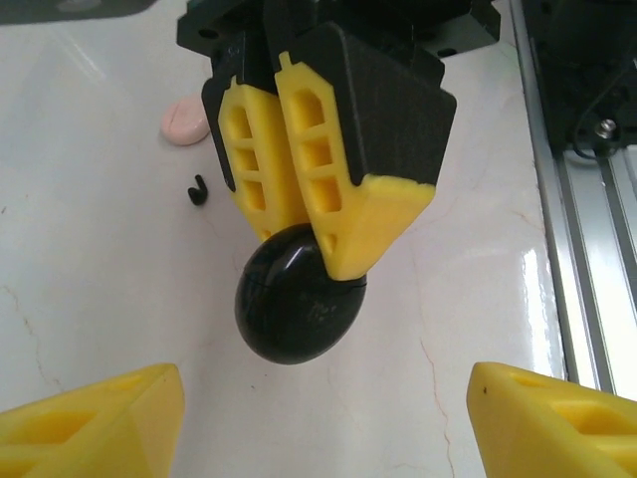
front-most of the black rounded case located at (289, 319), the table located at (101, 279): the black rounded case
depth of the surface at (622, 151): 291 mm
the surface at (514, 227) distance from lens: 280 mm
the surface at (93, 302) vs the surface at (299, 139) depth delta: 202 mm
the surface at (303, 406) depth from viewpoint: 251 mm
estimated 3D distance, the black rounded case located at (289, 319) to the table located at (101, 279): 265 mm
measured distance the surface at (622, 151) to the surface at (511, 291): 144 mm
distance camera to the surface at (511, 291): 261 mm
